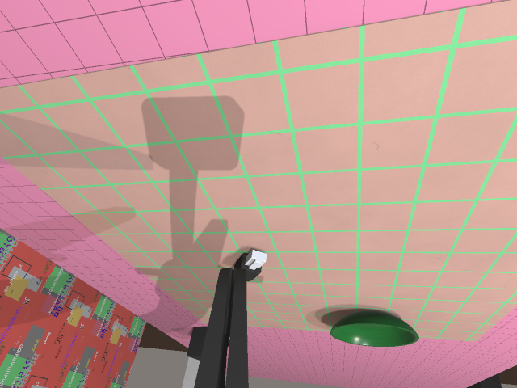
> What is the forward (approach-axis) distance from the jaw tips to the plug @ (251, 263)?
Close to 7.2 centimetres.
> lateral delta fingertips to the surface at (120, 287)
I'd say 14.9 centimetres left.
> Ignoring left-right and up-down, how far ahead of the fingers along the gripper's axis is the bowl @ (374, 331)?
9.4 centimetres forward.
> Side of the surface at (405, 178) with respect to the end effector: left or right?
For the surface at (405, 178), it's right.
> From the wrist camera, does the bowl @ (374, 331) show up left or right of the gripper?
My answer: right.
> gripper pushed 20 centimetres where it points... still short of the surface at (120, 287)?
No
